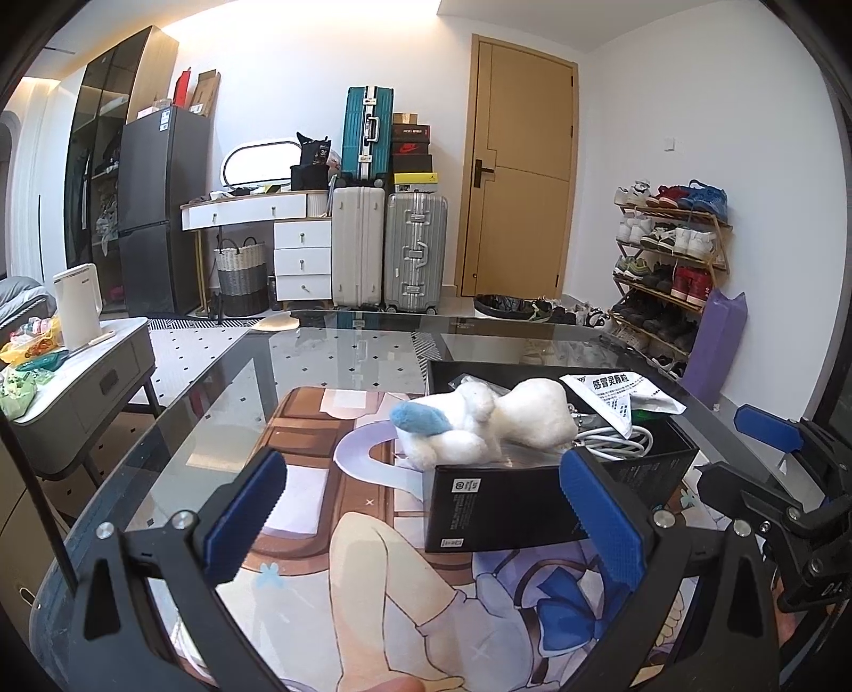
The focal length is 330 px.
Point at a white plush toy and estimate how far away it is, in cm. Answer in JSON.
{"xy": [463, 426], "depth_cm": 13.2}
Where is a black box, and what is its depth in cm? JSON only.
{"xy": [409, 162], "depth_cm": 170.3}
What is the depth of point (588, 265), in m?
2.223
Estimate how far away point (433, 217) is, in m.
1.724
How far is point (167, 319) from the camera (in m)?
1.680
